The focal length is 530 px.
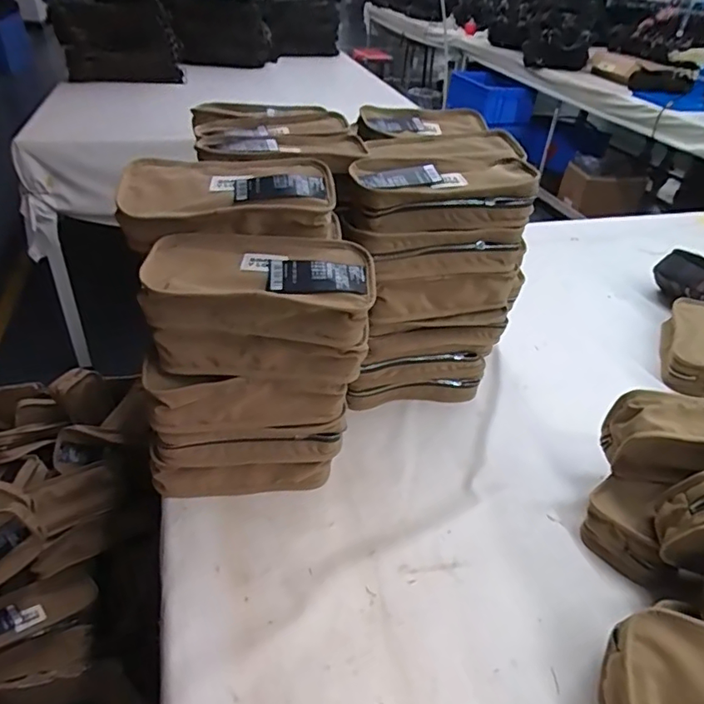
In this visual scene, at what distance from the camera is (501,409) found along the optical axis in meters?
0.693

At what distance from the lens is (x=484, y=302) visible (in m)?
0.612

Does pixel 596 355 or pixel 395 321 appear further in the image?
pixel 596 355

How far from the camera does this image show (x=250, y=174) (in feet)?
1.662

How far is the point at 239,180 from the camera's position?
0.496m

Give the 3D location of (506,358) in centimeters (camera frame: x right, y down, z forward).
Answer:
(22.8, 0.9, 78.3)

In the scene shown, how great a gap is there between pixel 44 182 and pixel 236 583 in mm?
1451

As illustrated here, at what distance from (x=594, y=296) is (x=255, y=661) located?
802 mm

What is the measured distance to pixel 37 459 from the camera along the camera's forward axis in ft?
3.211

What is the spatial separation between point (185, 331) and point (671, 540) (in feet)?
1.508

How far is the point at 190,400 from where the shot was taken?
18.96 inches

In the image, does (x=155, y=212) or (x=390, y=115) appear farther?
(x=390, y=115)

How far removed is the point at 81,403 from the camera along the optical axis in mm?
1116

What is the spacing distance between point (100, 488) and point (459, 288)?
0.715 meters

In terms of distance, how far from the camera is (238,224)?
1.572ft

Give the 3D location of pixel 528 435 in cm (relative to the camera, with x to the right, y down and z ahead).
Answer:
(21.6, 10.3, 65.3)

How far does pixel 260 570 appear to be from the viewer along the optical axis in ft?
1.617

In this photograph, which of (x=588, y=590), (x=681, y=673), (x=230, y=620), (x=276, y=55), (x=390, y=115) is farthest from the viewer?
(x=276, y=55)

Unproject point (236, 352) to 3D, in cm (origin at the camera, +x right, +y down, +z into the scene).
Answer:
(-10.2, 0.0, 47.2)

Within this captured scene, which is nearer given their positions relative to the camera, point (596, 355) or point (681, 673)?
point (681, 673)

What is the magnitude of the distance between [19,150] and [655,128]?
239.8cm

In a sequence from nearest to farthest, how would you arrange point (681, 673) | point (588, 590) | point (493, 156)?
point (681, 673), point (588, 590), point (493, 156)

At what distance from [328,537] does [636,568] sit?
0.298 metres
